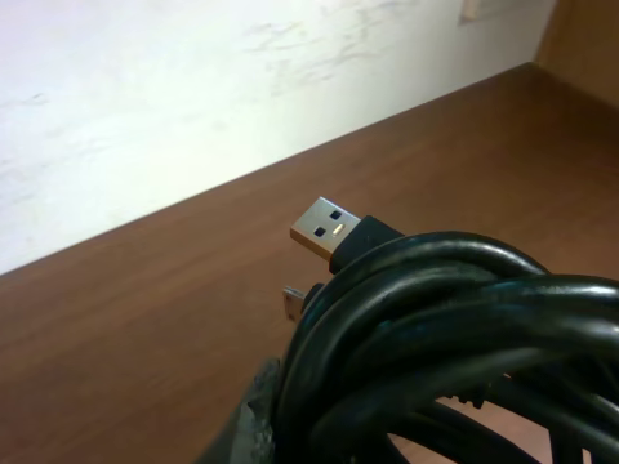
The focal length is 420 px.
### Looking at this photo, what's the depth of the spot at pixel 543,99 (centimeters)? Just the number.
73.8

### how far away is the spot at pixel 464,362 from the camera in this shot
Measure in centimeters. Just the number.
7.5

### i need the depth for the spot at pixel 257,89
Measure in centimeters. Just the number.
54.1

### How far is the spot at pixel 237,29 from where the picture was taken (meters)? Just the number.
0.476

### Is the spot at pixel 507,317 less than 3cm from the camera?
no

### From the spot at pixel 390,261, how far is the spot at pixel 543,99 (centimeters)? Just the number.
80.1

